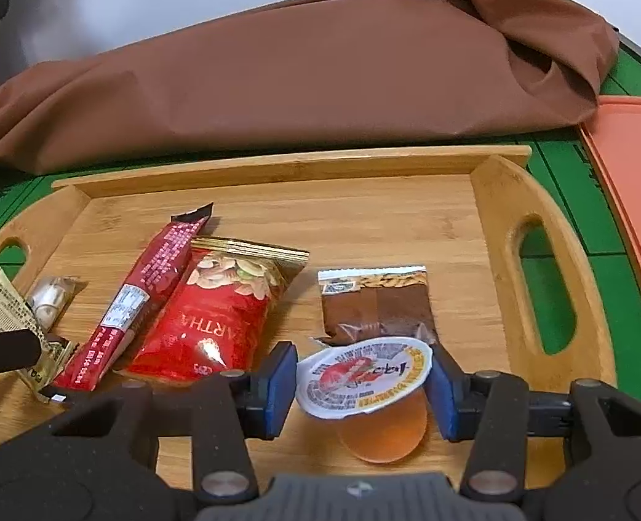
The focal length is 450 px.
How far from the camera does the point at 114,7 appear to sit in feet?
2.715

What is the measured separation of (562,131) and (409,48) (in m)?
0.158

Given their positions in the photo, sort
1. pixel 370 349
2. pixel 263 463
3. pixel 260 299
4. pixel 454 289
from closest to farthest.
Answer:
pixel 370 349
pixel 263 463
pixel 260 299
pixel 454 289

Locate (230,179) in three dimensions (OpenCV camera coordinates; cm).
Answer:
(-6.5, -5.8, 32.4)

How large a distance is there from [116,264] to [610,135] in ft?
1.296

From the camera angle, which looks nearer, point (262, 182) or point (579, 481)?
point (579, 481)

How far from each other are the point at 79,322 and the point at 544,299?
0.262 meters

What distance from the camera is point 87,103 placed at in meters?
0.393

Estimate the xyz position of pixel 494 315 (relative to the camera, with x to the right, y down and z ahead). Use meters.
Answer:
(0.082, 0.027, 0.207)

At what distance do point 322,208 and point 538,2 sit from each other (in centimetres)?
33.9

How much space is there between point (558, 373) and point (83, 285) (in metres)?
0.272

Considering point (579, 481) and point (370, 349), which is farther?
point (370, 349)

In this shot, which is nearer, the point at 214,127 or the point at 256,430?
the point at 256,430

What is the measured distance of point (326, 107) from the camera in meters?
0.360

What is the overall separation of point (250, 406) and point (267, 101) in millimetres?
321

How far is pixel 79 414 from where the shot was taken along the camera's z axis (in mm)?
78

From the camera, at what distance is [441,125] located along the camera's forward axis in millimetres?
340

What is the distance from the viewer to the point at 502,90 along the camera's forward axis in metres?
0.337

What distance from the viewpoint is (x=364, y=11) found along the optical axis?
1.403 feet

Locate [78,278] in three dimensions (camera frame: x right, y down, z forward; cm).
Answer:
(-16.1, 1.3, 27.4)

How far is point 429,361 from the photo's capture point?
0.405ft

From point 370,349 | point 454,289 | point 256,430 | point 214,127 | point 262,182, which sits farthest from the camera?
point 214,127

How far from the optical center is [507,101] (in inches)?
13.11
